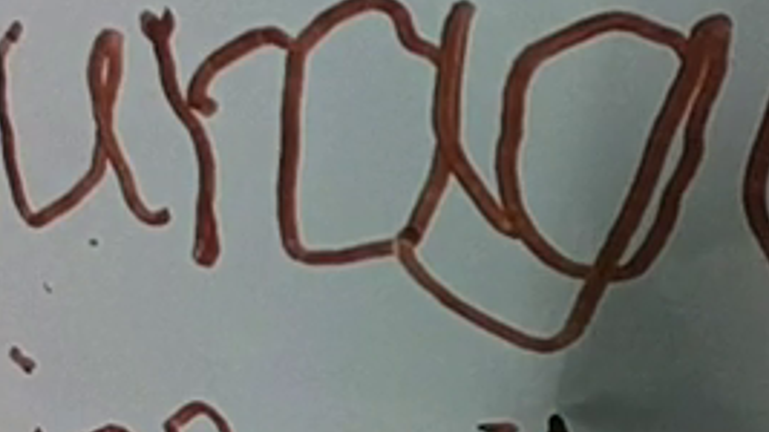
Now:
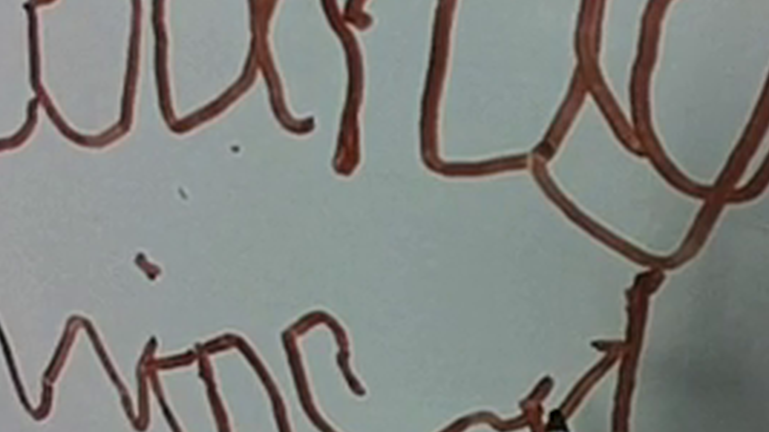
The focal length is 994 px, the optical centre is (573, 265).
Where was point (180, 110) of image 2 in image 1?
[34, 204]
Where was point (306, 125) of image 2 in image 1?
[162, 216]
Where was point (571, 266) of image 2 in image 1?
[450, 351]
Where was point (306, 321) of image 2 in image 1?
[186, 411]
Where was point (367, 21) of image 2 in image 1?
[212, 107]
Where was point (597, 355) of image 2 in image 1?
out of view
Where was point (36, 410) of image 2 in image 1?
out of view
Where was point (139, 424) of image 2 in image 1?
out of view
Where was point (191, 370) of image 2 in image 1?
out of view
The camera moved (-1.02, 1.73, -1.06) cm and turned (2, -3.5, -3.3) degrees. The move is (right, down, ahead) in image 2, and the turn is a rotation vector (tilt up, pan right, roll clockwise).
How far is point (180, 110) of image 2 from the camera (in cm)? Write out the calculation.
Match in image 1: (34, 204)
Lens distortion: too large to triangulate
Depth by eye ≈ 16.2 cm
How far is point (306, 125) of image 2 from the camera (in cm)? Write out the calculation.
Match in image 1: (162, 216)
Lens distortion: too large to triangulate
Depth by eye ≈ 15.9 cm
